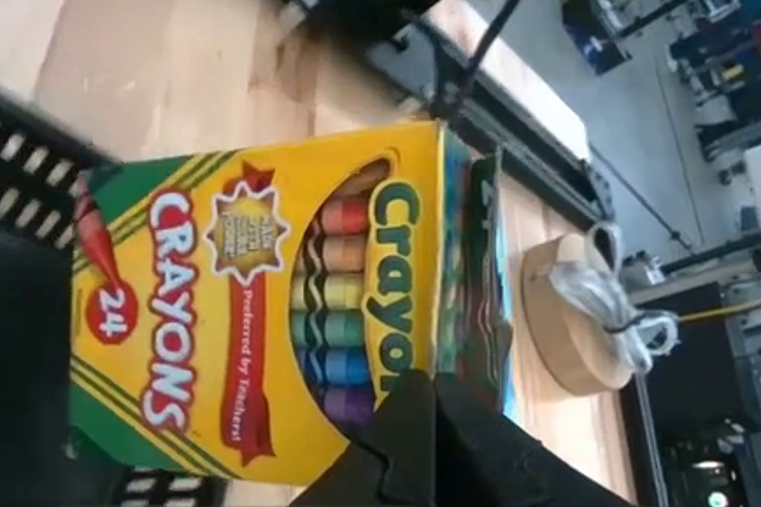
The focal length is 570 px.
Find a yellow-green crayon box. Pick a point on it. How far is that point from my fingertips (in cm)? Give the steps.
Where the fingertips would meet: at (439, 394), depth ≈ 10.9 cm
Yellow-green crayon box: at (256, 267), depth ≈ 13.3 cm
Forward = object depth - fingertip depth = 13.3 - 10.9 = 2.4 cm
Right of the fingertips ≈ -4.0 cm
Down from the fingertips ≈ -2.5 cm
Straight-line distance = √(forward² + right² + down²) = √(2.4² + (-4.0)² + (-2.5)²) = 5.3 cm
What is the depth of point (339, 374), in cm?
12.3
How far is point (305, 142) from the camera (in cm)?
13.0
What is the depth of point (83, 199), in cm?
15.3
